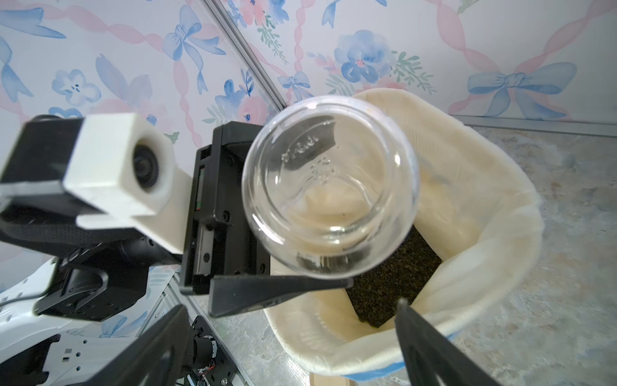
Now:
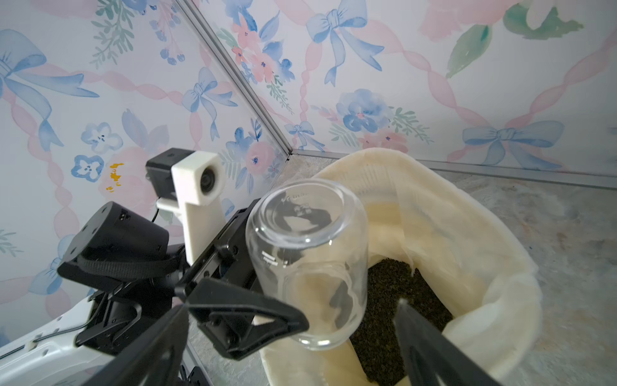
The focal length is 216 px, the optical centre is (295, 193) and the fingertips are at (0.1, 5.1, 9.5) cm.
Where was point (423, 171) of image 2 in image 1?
[430, 110]
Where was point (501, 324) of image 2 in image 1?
[494, 258]
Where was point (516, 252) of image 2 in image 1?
[523, 185]
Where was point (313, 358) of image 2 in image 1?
[309, 300]
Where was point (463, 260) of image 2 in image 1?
[460, 204]
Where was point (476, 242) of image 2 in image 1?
[477, 182]
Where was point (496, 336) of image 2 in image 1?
[488, 271]
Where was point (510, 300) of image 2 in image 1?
[508, 233]
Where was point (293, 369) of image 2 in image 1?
[291, 308]
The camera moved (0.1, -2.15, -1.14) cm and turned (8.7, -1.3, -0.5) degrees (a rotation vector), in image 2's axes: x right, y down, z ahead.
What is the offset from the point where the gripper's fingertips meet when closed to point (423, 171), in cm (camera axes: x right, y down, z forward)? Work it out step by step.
In image 1: (430, 110)
Lens distortion: small, but non-square pixels can throw off triangulation
Depth by eye ≈ 24.0 cm
Right of the camera ≈ 14.3 cm
Down from the camera ≈ -2.2 cm
From the fingertips = (right, down, depth) − fingertips = (14.3, -2.2, 24.0) − (0.1, 5.1, 9.5) = (14.2, -7.3, 14.5) cm
Between the fingers? no
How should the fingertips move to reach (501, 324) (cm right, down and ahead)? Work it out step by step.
In image 1: (494, 258)
Lens distortion: small, but non-square pixels can throw off triangulation
Depth by eye ≈ 15.7 cm
Right of the camera ≈ 15.0 cm
Down from the camera ≈ 8.9 cm
From the fingertips = (right, down, depth) − fingertips = (15.0, 8.9, 15.7) − (0.1, 5.1, 9.5) = (14.9, 3.8, 6.2) cm
Between the fingers? no
